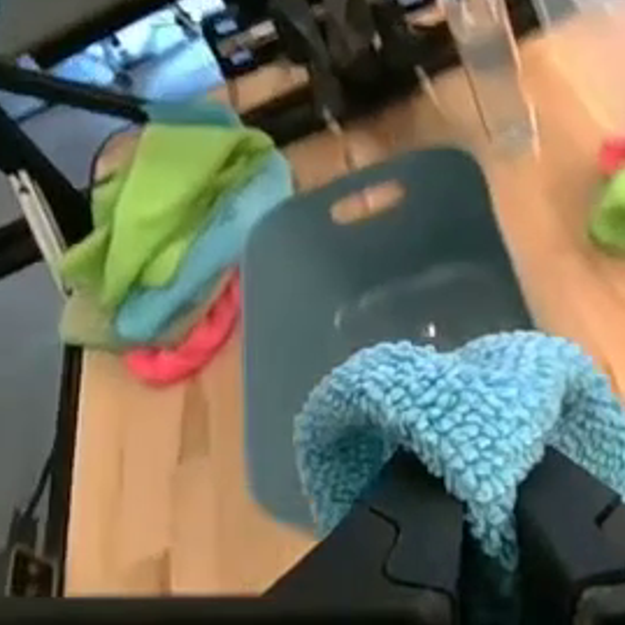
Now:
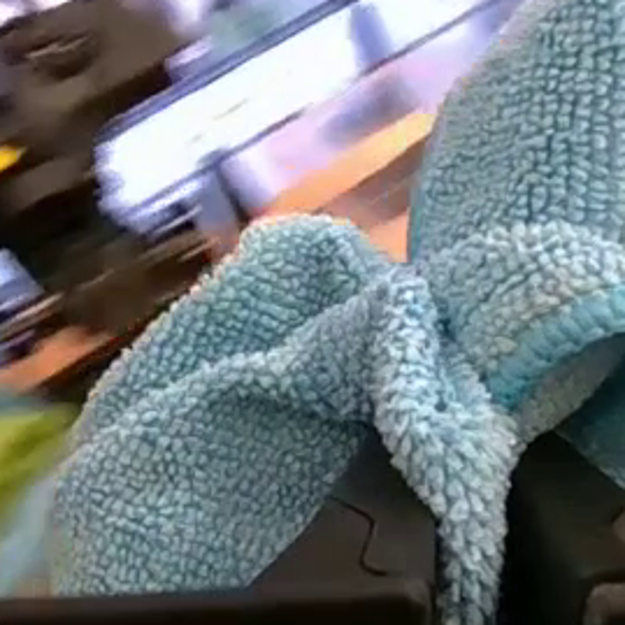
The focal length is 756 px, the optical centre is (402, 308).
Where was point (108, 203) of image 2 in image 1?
out of view
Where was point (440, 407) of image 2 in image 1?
moved
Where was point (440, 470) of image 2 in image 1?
moved
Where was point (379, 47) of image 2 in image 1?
out of view
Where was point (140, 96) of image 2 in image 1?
out of view
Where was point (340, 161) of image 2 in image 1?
out of view
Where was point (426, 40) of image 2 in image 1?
out of view
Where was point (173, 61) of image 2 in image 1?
out of view
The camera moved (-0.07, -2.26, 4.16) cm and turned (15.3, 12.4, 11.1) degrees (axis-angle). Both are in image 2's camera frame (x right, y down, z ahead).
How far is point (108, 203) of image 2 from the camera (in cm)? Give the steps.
Same point in image 1: out of view, so can't triangulate
Depth by eye ≈ 57.2 cm
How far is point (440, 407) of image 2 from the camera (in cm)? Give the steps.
Same point in image 1: it moved, so can't triangulate
Depth by eye ≈ 8.3 cm
